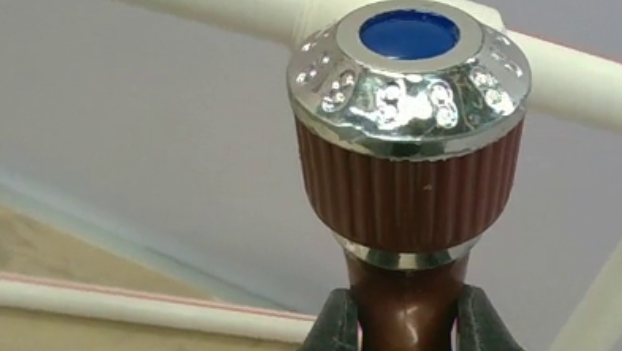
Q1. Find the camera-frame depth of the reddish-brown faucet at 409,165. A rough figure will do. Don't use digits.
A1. Ten centimetres.

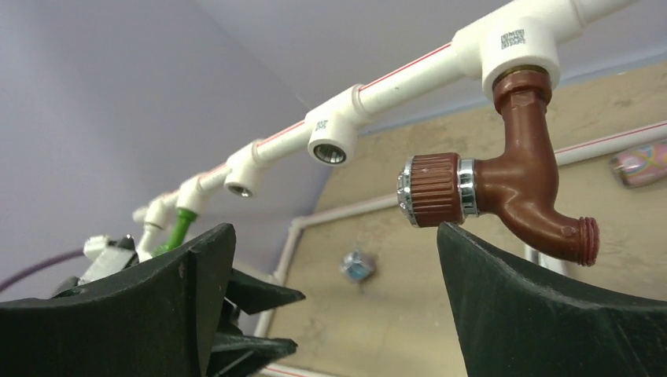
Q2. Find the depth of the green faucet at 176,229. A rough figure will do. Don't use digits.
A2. Forty-six centimetres.

